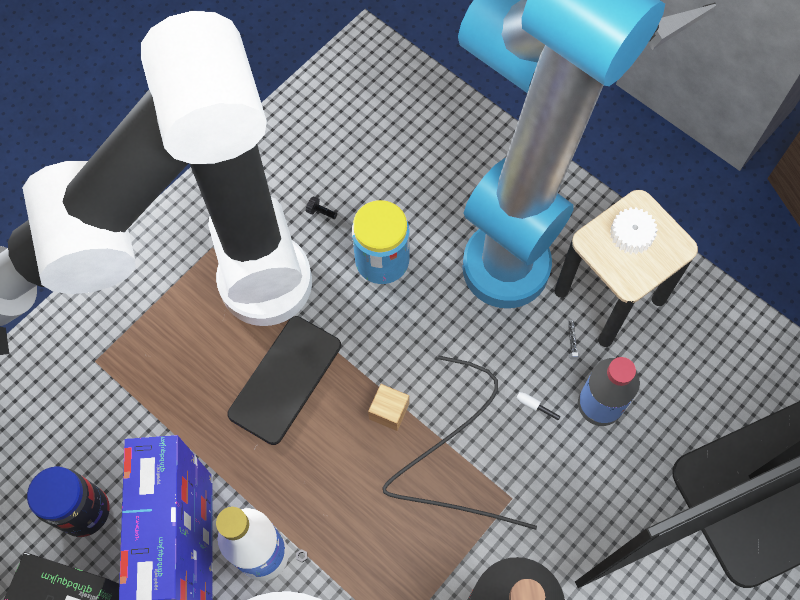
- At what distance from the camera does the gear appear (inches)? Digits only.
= 45.2
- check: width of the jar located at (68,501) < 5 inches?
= yes
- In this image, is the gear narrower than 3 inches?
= yes
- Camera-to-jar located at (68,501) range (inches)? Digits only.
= 43.2
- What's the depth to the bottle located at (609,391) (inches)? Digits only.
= 45.1
